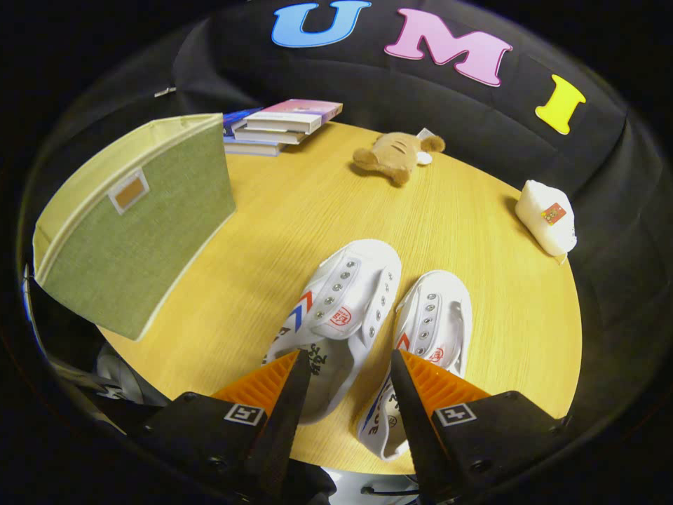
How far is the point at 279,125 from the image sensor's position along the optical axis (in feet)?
1.224

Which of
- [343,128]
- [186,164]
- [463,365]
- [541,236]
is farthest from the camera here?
[343,128]

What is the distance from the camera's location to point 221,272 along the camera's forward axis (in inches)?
10.18

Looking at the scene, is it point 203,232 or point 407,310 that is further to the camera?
point 203,232

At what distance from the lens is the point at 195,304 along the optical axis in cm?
22.8

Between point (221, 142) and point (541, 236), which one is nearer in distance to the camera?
point (221, 142)

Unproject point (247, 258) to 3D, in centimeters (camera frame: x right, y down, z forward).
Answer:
(-11.3, 0.8, 27.5)

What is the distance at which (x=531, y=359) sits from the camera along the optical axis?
0.196 m

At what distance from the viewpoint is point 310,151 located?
1.513 ft

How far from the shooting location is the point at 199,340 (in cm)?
20.2

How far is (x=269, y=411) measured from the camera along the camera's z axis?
0.235ft

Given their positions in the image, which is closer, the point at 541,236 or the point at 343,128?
the point at 541,236

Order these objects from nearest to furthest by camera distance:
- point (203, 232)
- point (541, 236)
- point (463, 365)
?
point (463, 365), point (203, 232), point (541, 236)

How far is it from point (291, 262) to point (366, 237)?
108mm

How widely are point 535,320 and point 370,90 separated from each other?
2.488 ft

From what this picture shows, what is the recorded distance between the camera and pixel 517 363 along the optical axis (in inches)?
7.66

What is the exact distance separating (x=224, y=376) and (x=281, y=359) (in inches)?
4.66

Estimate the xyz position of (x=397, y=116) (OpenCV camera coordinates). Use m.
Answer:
(0.172, -0.477, 0.561)

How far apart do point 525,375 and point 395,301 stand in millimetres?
229

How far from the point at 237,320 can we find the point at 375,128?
2.295ft

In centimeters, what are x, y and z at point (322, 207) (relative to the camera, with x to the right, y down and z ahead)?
(-2.3, -7.8, 34.4)

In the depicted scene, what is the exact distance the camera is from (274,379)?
102 mm

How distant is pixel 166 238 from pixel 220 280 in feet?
0.292
